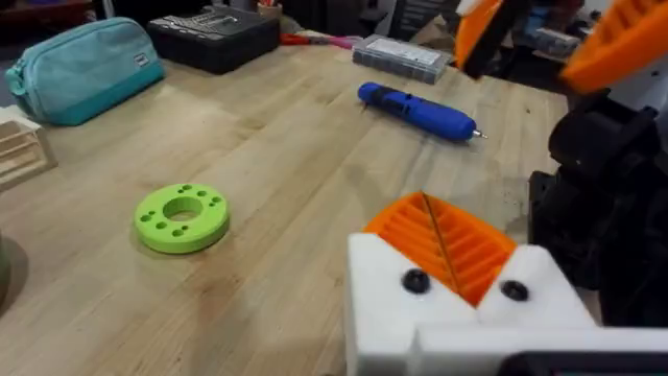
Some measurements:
Does the spot at pixel (x=572, y=170) or the blue screwdriver at pixel (x=418, y=110) sit farther from the camera?
Answer:
The blue screwdriver at pixel (x=418, y=110)
How far away does the spot at pixel (x=617, y=15) sit from the point where this was shot? No need to be exact. Spell it out.
Answer:
One hundred eighty-five millimetres
Let me know whether the dark case at pixel (x=213, y=39) is farther from the camera than 2000 millimetres. (yes/no)
Answer:
No
Please compare the spot at pixel (x=181, y=87) and the spot at pixel (x=464, y=65) and say which is nearer to the camera.
Answer:
The spot at pixel (x=464, y=65)
What's the camera depth reading for the spot at pixel (x=476, y=29)? No need to be exact. Spell it out.
Answer:
Two hundred sixty-five millimetres
how far away is the spot at pixel (x=433, y=56) from the camera in this shot
No need to be exact. Spell it out.
Answer:
Eight hundred twenty-five millimetres
How much distance separates the camera from the spot at pixel (x=408, y=37)? No need to be exact. Spell it out.
Answer:
One thousand seven hundred thirty millimetres
Can you measure the spot at pixel (x=464, y=65) to the blue screwdriver at pixel (x=418, y=110)? No need to be exact. Spell it out.
Answer:
Three hundred forty-one millimetres
